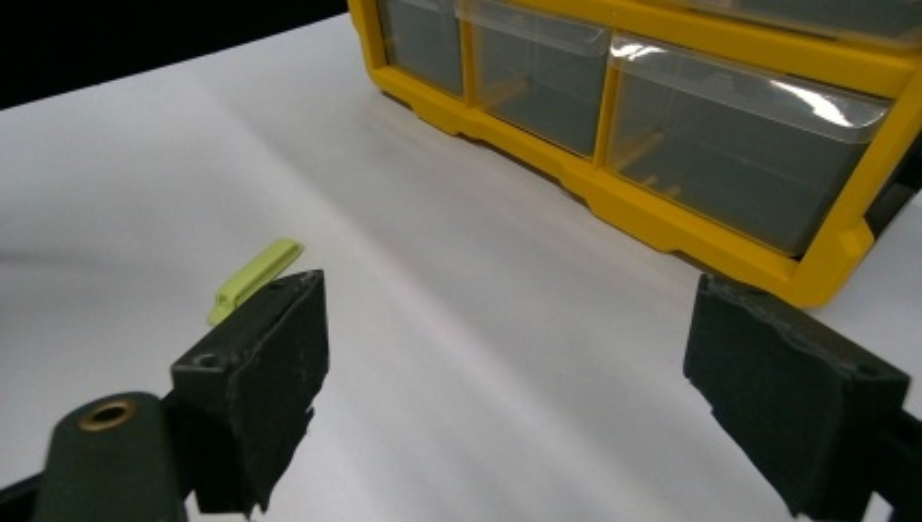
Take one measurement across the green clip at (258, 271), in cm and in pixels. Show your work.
Real size ≈ 5.9 cm
Edges: (211, 311), (295, 242)
Size in pixels = √((295 - 211)² + (311 - 242)²) = 109 px
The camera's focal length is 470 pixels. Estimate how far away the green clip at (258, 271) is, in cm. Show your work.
Depth = focal length × real size / size in pixels = 470 × 5.9 / 109 = 25.4 cm
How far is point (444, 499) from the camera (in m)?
0.180
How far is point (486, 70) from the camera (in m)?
0.329
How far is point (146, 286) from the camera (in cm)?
28.1
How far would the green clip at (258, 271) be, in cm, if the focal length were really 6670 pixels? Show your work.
Depth = focal length × real size / size in pixels = 6670 × 5.9 / 109 = 361.0 cm
